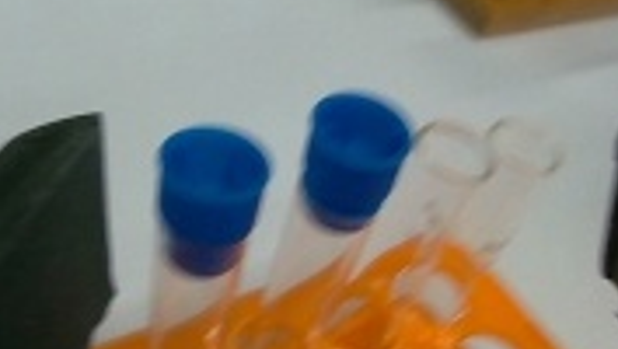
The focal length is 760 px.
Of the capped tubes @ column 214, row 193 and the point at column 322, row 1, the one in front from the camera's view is the capped tubes @ column 214, row 193.
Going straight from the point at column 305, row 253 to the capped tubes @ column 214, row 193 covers 0.031 m.
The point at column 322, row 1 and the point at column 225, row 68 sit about 0.075 m from each other.
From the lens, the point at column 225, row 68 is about 0.305 m away.
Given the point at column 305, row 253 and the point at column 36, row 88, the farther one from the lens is the point at column 36, row 88.
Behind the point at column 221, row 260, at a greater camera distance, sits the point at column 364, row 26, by 0.236 m.
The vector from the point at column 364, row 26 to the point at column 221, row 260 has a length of 0.253 m.
